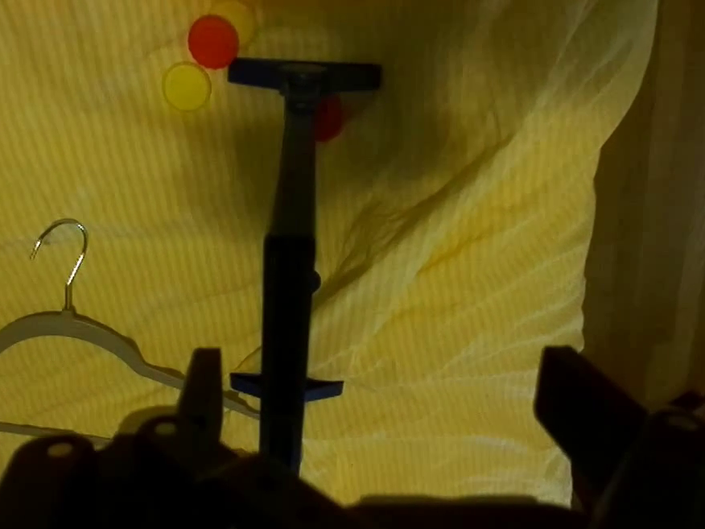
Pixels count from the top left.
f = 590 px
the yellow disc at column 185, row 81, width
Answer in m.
0.031 m
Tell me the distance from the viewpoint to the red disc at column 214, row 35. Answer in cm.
37.3 cm
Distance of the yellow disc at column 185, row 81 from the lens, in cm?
38.7 cm
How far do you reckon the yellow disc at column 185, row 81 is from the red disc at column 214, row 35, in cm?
3.5 cm
